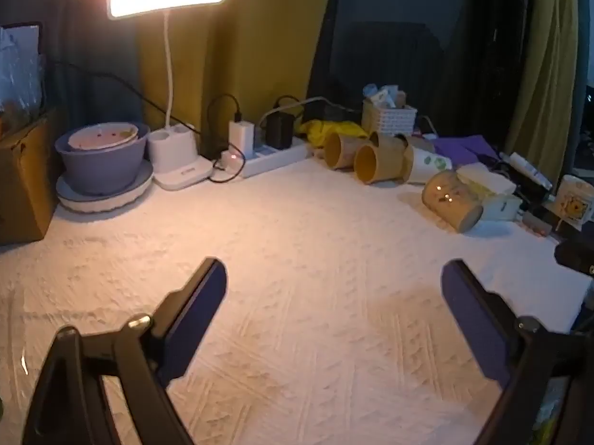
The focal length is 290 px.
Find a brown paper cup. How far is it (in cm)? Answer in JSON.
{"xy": [340, 148], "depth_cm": 55.1}
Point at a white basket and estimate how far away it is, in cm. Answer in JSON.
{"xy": [391, 122], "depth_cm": 61.4}
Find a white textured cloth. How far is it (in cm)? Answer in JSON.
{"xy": [332, 357], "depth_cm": 21.5}
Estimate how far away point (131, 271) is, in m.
0.249
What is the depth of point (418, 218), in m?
0.437
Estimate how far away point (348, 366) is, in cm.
20.7
